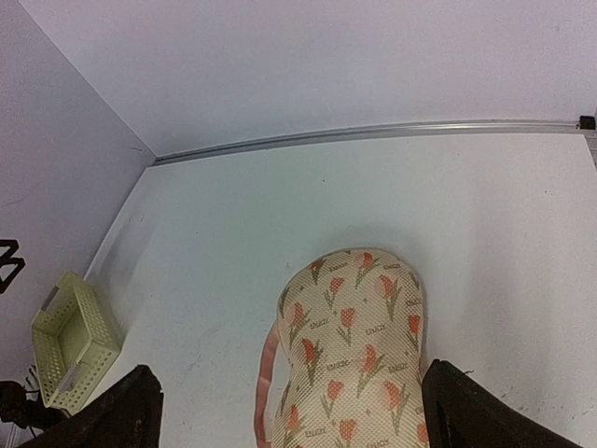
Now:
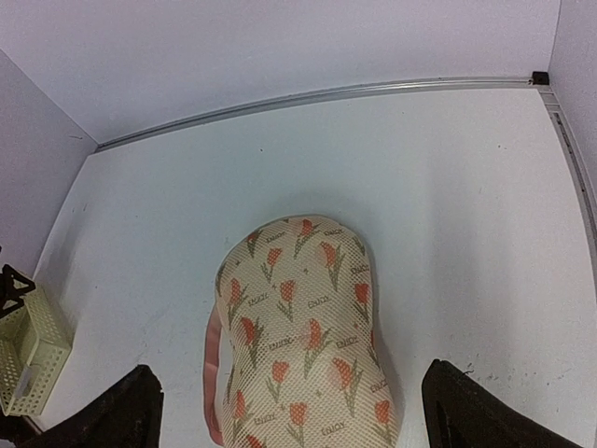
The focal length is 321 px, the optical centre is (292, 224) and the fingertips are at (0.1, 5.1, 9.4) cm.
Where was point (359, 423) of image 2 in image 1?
[402, 441]
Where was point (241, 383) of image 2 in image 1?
[296, 398]
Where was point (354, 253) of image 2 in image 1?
[409, 287]
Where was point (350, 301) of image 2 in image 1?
[403, 331]
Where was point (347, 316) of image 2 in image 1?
[400, 344]
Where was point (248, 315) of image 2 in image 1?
[309, 336]
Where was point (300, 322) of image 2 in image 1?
[358, 347]
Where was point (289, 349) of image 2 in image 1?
[345, 370]
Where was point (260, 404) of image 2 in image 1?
[313, 418]
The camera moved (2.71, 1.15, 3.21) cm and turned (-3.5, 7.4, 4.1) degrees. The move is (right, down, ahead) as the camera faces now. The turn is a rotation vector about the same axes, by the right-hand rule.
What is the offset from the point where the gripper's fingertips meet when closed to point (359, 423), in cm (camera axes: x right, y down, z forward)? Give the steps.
Same point in image 1: (402, 441)
Lens distortion: too large to triangulate
Estimated depth ≈ 23.4 cm
Right of the camera ≈ 5.7 cm
Down from the camera ≈ 16.9 cm
Offset = (right, down, depth) − fingertips = (5.7, 16.9, 23.4) − (0.1, 5.1, 9.4) = (5.6, 11.8, 14.0) cm
Between the fingers? no
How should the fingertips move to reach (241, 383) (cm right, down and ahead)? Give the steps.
Same point in image 1: (296, 398)
Lens distortion: too large to triangulate
Estimated depth ≈ 28.3 cm
Right of the camera ≈ -4.9 cm
Down from the camera ≈ 15.3 cm
Offset = (right, down, depth) − fingertips = (-4.9, 15.3, 28.3) − (0.1, 5.1, 9.4) = (-5.0, 10.2, 18.9) cm
Between the fingers? no
